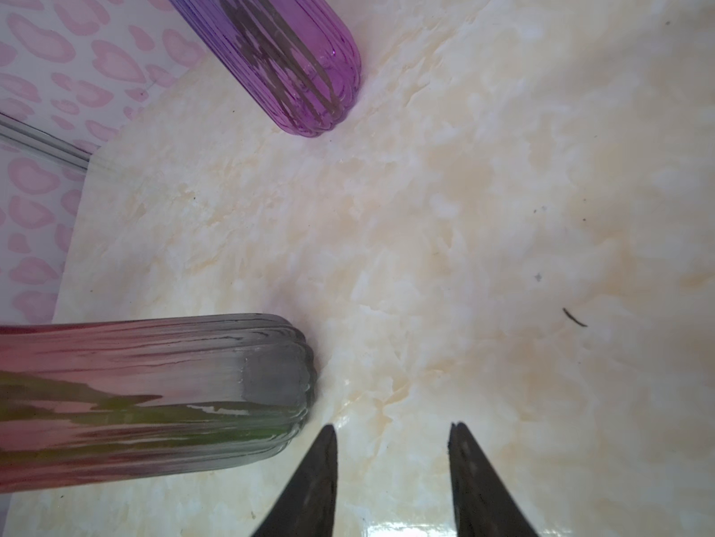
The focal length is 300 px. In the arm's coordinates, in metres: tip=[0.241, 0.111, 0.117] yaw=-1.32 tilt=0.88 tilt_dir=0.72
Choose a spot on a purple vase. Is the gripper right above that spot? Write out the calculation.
Purple vase: at (284, 45)
Where the gripper would land: (469, 404)
Gap right in the picture ≈ -0.100 m
Gap up in the picture ≈ 0.238 m
Picture right, in the arm's axes = (cos(yaw), sin(yaw)) = (cos(-1.32), sin(-1.32)) = (0.248, -0.969)
Picture up, in the arm's axes = (-sin(yaw), cos(yaw)) = (0.969, 0.248)
Move = gap right × picture right + gap up × picture up = -0.100 × (0.248, -0.969) + 0.238 × (0.969, 0.248) = (0.206, 0.156) m
Target = tip + move = (0.241, 0.111) + (0.206, 0.156) = (0.447, 0.267) m
Distance to move = √(0.206² + 0.156²) = 0.258 m
Lined up (within 0.02 m)? 0.258 ≥ 0.02, so no
